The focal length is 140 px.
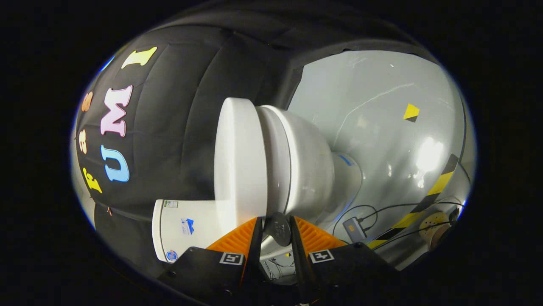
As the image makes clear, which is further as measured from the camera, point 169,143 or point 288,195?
point 169,143

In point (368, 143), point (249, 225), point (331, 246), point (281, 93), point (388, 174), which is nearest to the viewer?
point (331, 246)

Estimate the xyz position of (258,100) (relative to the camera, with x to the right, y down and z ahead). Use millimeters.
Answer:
(-111, -423, 808)

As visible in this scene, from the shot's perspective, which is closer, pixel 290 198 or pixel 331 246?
pixel 331 246

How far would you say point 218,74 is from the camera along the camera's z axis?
1.902 feet

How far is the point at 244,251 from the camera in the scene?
3.12 inches

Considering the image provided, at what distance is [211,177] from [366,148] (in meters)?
0.97

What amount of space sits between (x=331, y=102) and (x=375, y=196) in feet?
1.57

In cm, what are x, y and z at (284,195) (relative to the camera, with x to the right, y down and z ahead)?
(0.9, 4.8, 15.2)

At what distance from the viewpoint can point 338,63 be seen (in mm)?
467

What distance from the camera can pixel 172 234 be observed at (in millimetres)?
310

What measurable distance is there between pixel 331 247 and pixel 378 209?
37.7 cm

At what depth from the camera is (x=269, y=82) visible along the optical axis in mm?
763

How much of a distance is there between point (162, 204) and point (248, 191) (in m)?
0.55

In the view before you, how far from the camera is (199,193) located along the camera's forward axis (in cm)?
95.6

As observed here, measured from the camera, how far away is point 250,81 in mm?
702

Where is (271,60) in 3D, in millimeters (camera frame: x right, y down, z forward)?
(-27, -713, 665)

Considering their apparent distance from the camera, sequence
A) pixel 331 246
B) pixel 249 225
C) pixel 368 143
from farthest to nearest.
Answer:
1. pixel 368 143
2. pixel 249 225
3. pixel 331 246

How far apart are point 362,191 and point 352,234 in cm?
16.9

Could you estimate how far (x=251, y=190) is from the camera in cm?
13.6

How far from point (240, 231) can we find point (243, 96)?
818 mm

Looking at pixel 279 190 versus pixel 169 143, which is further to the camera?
pixel 169 143

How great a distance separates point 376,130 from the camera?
360 millimetres
